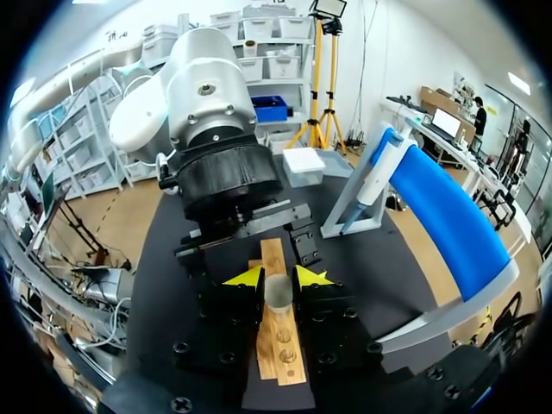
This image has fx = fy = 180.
From pixel (404,212), how far is pixel (156,195)? Report lengths in centimeters. Roughly is fine. Use a full sentence.
The distance of pixel (404,212) from pixel (156,195) is about 267 centimetres.
Which sits further from the lens, pixel (206,62) or pixel (156,195)? Use a full sentence.
Measured from the camera, the farther of pixel (156,195) and pixel (206,62) is pixel (156,195).
In this image, is pixel (252,261) over 50 centimetres away from the camera?
no
Order pixel (267,266) and pixel (404,212) by distance to the camera: which is closest? Use a full sentence.
Comparing pixel (267,266) with pixel (404,212), the nearer to the camera is pixel (267,266).
